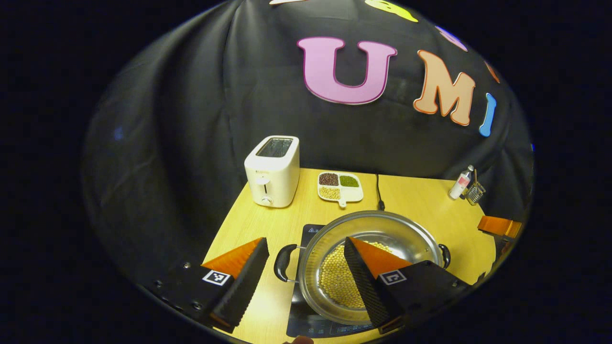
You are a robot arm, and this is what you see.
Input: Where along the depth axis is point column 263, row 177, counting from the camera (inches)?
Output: 14.7
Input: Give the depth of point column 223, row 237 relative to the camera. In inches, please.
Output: 12.9
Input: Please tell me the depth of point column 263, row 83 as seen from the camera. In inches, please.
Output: 16.5
